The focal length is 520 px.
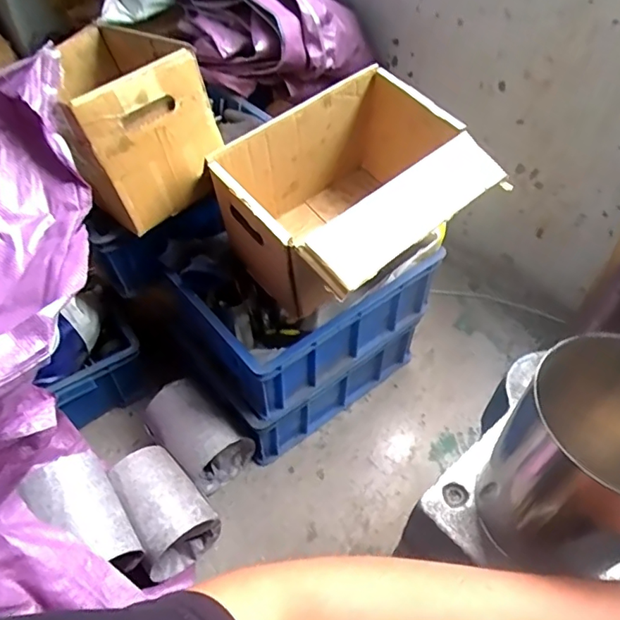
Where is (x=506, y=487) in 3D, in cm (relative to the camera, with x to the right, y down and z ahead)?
(15.7, 14.1, 41.4)

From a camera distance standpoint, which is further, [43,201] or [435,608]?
[43,201]

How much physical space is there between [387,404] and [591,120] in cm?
65.4

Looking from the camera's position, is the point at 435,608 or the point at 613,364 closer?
the point at 435,608

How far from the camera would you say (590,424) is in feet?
1.22

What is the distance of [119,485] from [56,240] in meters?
0.39

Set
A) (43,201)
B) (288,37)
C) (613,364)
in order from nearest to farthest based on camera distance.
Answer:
(613,364)
(43,201)
(288,37)

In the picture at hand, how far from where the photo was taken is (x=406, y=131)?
90.1cm

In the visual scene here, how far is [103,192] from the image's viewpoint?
731mm

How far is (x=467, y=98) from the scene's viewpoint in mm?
1126

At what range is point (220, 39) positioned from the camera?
100.9 centimetres

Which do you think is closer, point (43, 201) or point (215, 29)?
point (43, 201)

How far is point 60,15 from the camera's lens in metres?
1.52

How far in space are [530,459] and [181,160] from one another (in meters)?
0.62

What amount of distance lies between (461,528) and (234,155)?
562 mm

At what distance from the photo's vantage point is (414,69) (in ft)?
3.84

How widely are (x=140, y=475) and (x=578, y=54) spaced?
3.373ft

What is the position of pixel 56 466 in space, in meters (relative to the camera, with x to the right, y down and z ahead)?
(-0.359, 0.221, 0.733)

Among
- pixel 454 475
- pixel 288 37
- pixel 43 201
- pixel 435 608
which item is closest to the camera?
pixel 435 608

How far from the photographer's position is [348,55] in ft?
3.48

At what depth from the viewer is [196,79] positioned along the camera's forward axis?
71.5cm

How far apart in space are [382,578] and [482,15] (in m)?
1.07

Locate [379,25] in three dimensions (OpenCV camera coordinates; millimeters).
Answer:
(156, -639, 1165)
